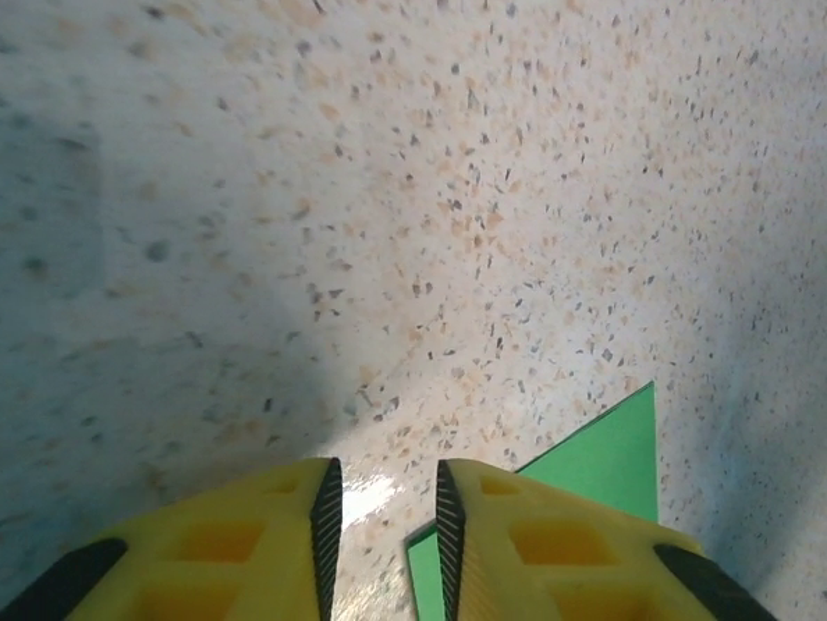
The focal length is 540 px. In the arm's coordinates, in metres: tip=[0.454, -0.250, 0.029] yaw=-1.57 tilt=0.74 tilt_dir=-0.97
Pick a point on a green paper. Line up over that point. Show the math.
Green paper: at (606, 461)
Spot straight below the gripper: (348, 460)
Gap right in the picture ≈ 0.088 m
Gap up in the picture ≈ -0.022 m
Picture right, in the arm's axes = (cos(yaw), sin(yaw)) = (cos(-1.57), sin(-1.57)) = (0.001, -1.000)
Picture up, in the arm's axes = (-sin(yaw), cos(yaw)) = (1.000, 0.001)
Move = gap right * picture right + gap up * picture up = 0.088 * (0.001, -1.000) + (-0.022) * (1.000, 0.001) = (-0.022, -0.088) m
Goal = tip + move = (0.454, -0.250) + (-0.022, -0.088) = (0.432, -0.338) m
Distance to move = sqrt((-0.022)^2 + (-0.088)^2) = 0.091 m
Lined up before the move (within 0.02 m)? 0.091 >= 0.02, so no
